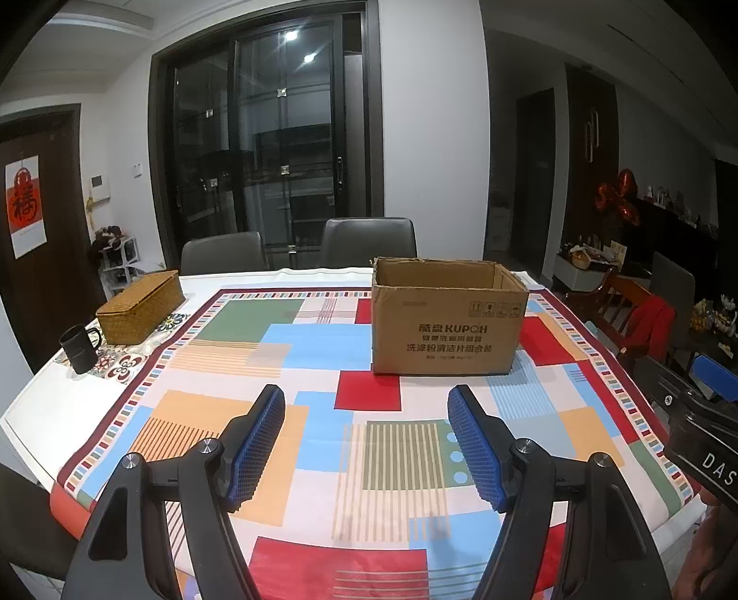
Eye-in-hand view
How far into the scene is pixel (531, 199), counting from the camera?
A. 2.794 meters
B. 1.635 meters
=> A.
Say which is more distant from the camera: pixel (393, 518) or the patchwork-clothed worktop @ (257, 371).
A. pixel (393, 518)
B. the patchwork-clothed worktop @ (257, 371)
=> B.
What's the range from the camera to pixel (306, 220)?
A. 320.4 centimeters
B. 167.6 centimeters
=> B.
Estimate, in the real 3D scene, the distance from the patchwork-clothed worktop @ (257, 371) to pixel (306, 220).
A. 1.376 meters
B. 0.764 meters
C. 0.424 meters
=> A.
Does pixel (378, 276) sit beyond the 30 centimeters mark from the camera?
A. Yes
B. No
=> A.
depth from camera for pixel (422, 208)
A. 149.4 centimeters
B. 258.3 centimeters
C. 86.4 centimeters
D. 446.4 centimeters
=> A.
